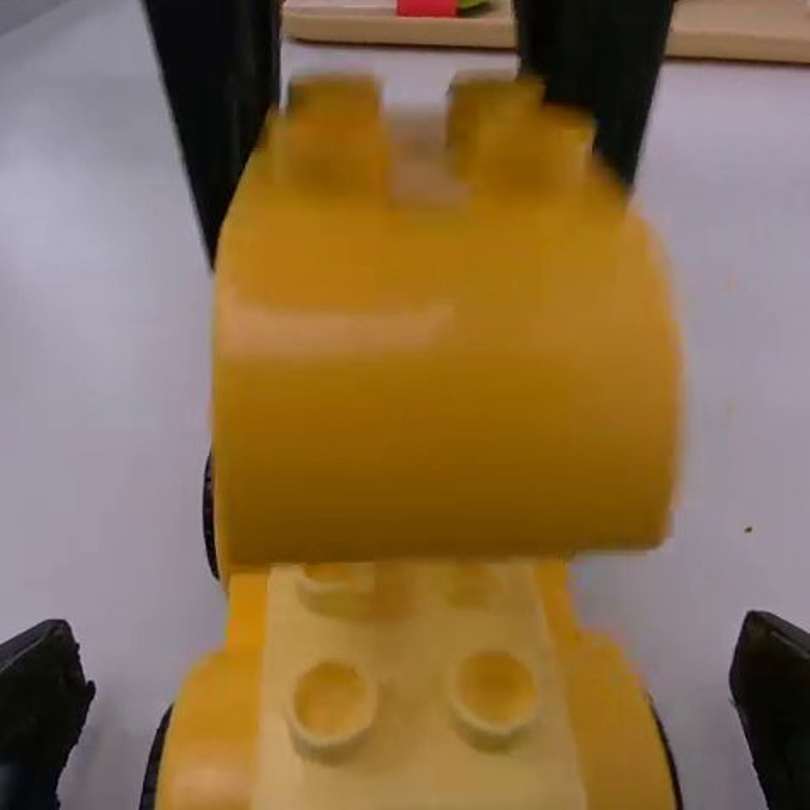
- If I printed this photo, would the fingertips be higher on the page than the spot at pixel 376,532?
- No.
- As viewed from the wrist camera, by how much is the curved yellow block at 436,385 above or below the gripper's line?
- Up 5.4 centimetres.
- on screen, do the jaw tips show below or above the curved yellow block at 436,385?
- Below.
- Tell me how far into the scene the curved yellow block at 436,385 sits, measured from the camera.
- 4.7 centimetres.
